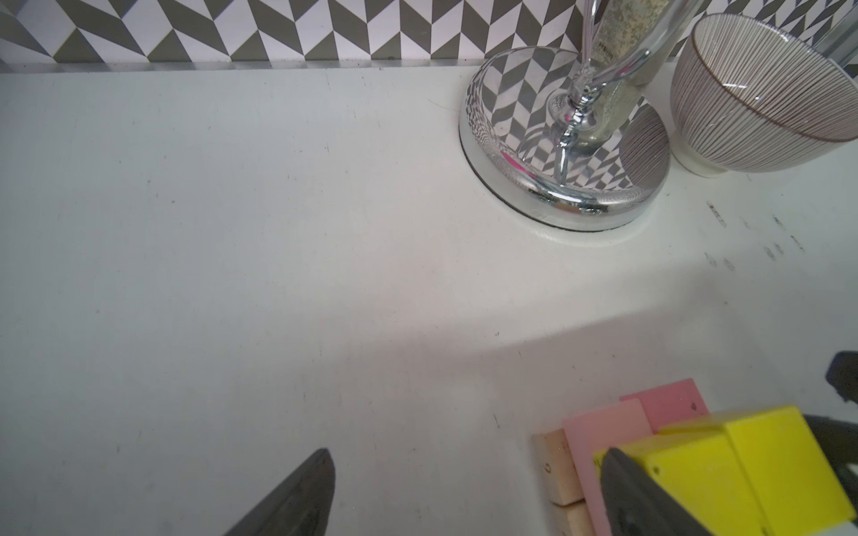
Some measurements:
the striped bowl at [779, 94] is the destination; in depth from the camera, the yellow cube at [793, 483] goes farther
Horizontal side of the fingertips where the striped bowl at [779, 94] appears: right
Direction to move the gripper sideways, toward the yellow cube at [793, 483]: right.
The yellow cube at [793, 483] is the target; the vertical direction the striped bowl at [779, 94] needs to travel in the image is down.
